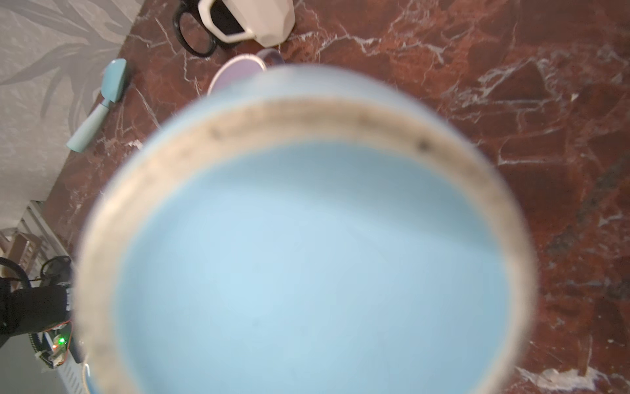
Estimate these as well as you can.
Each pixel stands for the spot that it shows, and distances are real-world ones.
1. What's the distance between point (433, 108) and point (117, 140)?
about 55.1 centimeters
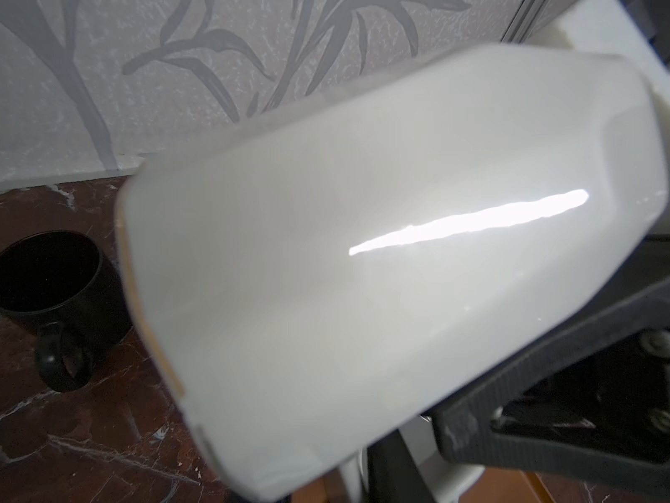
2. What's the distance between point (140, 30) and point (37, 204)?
about 25.8 centimeters
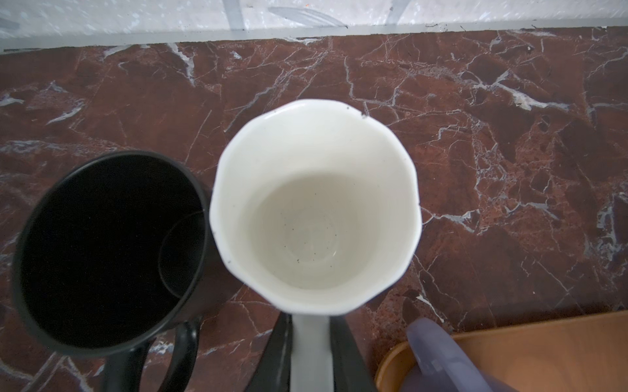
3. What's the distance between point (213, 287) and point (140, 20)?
about 32.4 centimeters
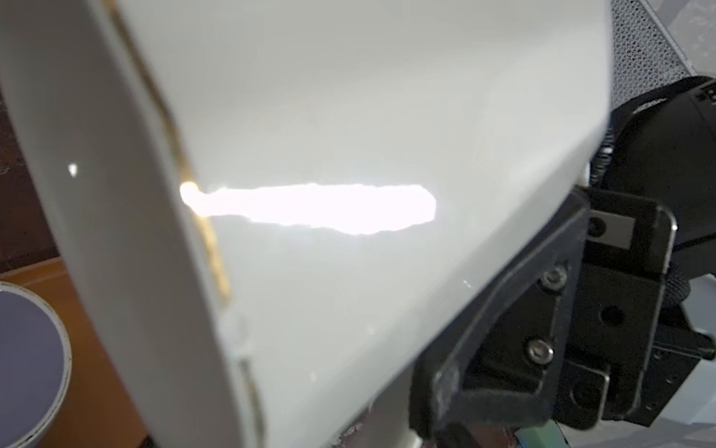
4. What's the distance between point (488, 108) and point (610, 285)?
about 11.4 centimeters
